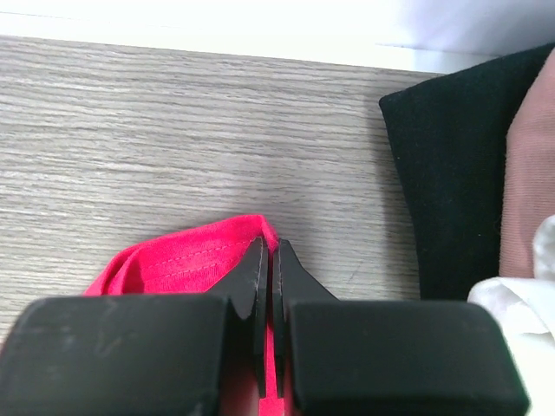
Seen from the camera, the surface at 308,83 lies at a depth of 16 cm.
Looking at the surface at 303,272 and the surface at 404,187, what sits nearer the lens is the surface at 303,272.
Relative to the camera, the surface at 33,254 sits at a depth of 16 cm.
